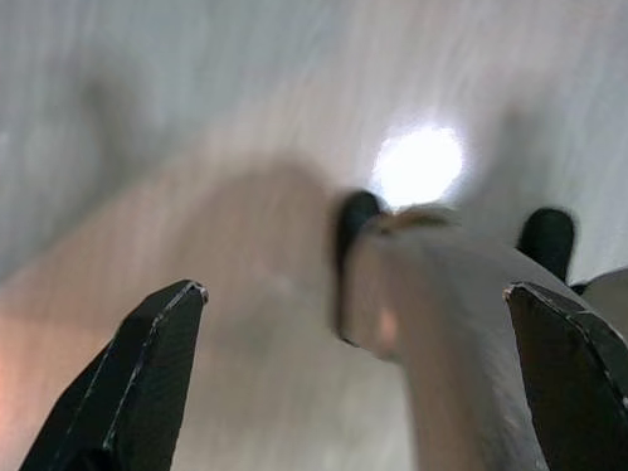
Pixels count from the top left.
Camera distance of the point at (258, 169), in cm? 63.1 centimeters
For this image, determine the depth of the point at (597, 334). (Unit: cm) 8.2 centimeters
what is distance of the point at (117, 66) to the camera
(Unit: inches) 23.7 inches
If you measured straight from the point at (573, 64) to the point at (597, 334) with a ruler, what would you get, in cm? 62.5 centimeters
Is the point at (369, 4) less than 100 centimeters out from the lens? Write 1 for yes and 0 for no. 1
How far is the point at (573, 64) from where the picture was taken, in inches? 23.8 inches
